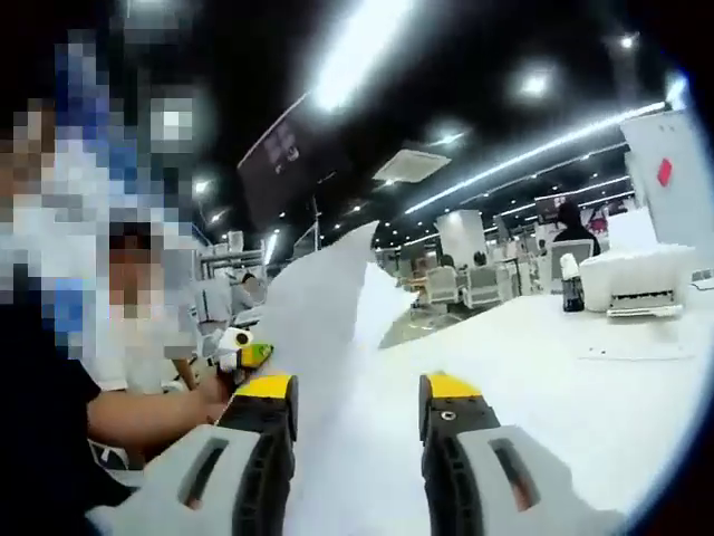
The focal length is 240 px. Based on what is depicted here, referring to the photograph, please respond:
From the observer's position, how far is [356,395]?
0.37 metres

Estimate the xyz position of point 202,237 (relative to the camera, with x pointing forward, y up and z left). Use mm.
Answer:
(4124, 717, 3273)

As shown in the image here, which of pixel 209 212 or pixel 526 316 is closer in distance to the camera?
pixel 526 316

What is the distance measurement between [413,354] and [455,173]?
4213mm

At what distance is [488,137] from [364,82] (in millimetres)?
2122

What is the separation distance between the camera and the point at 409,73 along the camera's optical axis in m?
1.70

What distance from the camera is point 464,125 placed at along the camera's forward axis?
99.30 inches

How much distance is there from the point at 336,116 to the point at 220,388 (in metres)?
2.83

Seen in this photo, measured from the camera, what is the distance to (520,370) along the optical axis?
30.9 centimetres

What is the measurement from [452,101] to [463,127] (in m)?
0.59

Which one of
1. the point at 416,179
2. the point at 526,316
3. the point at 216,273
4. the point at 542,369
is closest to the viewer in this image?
the point at 542,369

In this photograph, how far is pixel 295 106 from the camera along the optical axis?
2.112 feet

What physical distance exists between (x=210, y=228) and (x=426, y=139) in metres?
4.55

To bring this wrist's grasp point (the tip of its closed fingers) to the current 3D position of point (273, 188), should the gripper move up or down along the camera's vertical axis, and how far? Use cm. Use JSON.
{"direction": "up", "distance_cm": 37.7}

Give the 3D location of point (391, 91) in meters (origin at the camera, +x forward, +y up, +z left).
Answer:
(1.960, 1.938, -0.353)

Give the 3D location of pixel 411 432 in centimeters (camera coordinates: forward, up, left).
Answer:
(23.8, -20.1, -6.6)

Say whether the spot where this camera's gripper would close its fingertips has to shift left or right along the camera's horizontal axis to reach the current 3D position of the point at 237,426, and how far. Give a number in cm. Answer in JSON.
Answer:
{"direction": "left", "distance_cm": 5.3}

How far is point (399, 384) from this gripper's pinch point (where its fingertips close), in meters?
0.31

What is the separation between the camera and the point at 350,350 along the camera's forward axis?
0.20 meters

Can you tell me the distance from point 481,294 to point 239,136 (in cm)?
361.6

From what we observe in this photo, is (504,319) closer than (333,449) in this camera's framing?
No

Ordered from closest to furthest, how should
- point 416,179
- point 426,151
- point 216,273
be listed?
point 426,151 < point 416,179 < point 216,273

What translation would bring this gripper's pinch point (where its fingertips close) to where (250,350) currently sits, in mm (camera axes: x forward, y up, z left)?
(123, -39, 141)

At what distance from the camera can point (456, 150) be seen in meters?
3.11

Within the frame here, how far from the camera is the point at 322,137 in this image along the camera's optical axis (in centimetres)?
63.8

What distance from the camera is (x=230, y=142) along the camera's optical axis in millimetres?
2281

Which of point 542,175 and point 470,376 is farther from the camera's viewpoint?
point 542,175
